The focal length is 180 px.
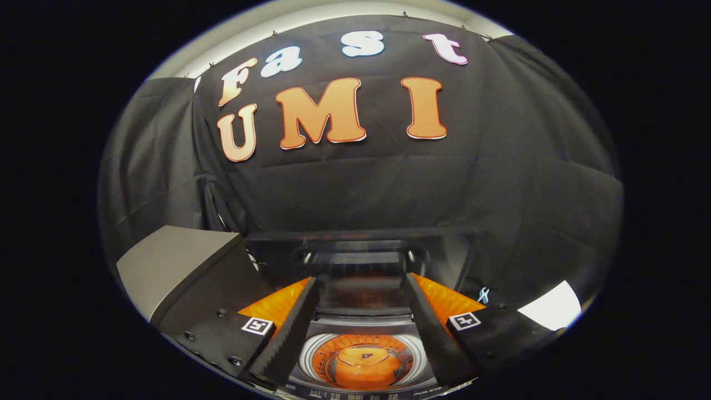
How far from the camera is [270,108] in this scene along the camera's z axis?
639 mm

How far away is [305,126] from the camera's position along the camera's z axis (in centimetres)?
66.7

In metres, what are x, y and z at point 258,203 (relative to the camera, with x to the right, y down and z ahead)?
(-0.552, 0.003, 0.859)

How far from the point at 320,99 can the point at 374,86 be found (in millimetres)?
230

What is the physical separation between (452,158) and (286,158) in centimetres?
72.7

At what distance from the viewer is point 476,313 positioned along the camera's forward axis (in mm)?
62

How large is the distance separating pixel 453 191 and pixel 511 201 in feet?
1.221

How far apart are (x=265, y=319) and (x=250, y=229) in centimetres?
116.9

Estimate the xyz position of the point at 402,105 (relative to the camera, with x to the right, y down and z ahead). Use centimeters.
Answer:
(17.0, -45.1, 60.2)

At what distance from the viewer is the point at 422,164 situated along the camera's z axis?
688 millimetres

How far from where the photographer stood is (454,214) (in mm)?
756

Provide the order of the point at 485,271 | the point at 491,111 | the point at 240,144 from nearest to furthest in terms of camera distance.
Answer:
the point at 491,111 → the point at 240,144 → the point at 485,271

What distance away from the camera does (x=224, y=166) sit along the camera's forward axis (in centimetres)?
78.4

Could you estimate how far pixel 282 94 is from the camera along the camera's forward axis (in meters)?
0.610

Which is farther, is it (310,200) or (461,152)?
(310,200)

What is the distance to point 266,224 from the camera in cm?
92.3

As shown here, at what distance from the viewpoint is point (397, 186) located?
2.423ft

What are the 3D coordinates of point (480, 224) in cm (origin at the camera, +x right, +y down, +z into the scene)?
(60.8, 12.5, 75.5)

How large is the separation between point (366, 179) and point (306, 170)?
0.266 metres

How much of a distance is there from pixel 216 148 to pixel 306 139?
619 millimetres

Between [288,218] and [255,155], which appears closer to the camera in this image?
[255,155]

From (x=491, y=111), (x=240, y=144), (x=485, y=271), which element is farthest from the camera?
(x=485, y=271)
